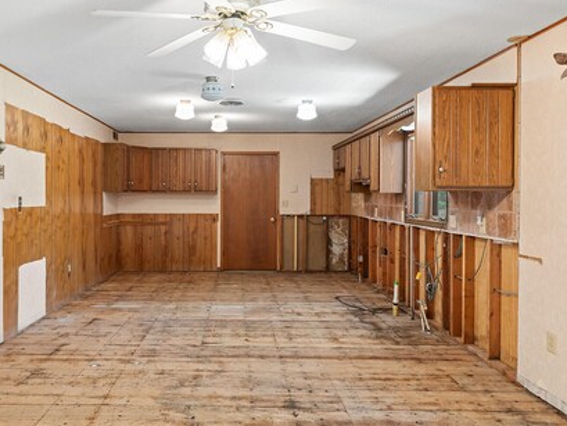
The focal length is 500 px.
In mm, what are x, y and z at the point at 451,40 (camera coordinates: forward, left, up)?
(3388, -1095, 1134)

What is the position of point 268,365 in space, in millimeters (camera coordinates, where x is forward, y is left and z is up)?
(3649, 117, -1090)

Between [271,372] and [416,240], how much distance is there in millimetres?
2535

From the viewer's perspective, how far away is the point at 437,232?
4.81m

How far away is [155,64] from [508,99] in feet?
8.36

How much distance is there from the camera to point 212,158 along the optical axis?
7643 mm

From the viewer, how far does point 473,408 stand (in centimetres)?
306

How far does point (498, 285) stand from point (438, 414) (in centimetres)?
129

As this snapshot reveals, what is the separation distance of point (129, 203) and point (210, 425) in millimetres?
5585

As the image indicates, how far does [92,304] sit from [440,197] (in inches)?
147

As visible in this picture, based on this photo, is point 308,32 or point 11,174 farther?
point 11,174

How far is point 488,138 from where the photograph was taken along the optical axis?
3547mm

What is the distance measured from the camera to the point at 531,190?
336 cm

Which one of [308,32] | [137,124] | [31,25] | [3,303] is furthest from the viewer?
[137,124]

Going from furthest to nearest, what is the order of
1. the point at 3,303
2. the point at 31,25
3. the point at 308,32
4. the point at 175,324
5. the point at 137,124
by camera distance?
the point at 137,124
the point at 175,324
the point at 3,303
the point at 31,25
the point at 308,32

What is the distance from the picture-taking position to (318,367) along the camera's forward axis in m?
3.65

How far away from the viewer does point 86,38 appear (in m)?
3.15

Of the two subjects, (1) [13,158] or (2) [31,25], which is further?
(1) [13,158]

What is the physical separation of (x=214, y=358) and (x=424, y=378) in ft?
4.86

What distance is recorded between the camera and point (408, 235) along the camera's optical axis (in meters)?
5.60

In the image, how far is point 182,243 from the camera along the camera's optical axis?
7.86 metres

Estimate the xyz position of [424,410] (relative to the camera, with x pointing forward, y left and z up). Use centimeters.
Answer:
(301, -80, -113)

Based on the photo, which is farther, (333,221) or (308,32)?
(333,221)
